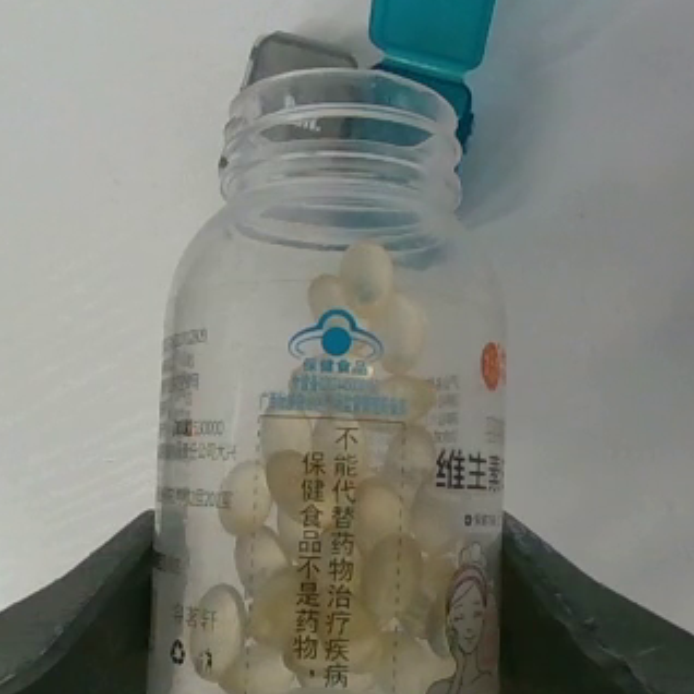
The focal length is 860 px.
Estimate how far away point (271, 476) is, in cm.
10.8
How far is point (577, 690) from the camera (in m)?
0.087
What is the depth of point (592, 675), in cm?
8.2
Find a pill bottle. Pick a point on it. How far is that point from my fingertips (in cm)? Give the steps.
Where the fingertips would meet: at (326, 530), depth ≈ 14.9 cm
Pill bottle: at (330, 527), depth ≈ 10.6 cm
Ahead = object depth - fingertip depth = 10.6 - 14.9 = -4.3 cm
Right of the fingertips ≈ 0.1 cm
Down from the fingertips ≈ -0.5 cm
Total distance = √(ahead² + right² + down²) = √((-4.3)² + 0.1² + (-0.5)²) = 4.3 cm
